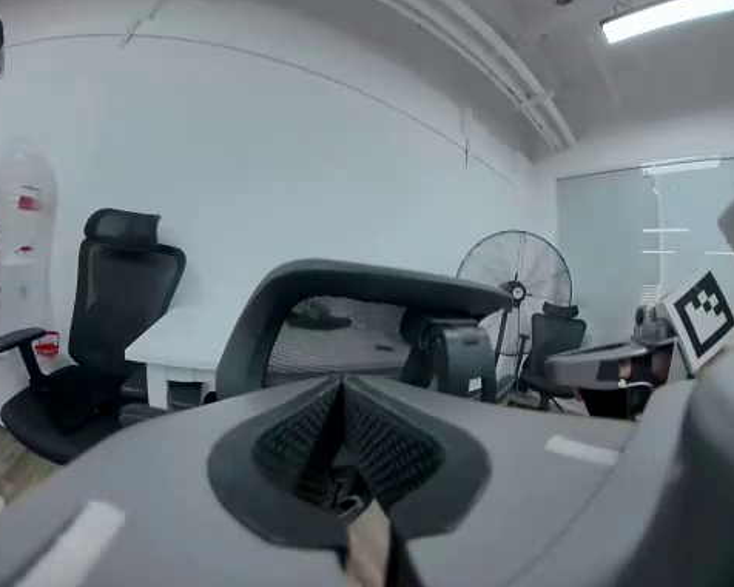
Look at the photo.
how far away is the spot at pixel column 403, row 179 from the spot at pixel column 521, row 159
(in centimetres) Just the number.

202.3

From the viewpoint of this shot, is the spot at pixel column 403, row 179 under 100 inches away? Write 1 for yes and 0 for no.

1

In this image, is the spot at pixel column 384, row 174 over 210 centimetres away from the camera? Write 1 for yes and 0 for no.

0

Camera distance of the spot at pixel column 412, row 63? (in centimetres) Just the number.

132.2

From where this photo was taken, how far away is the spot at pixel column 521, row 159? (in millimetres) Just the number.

2234

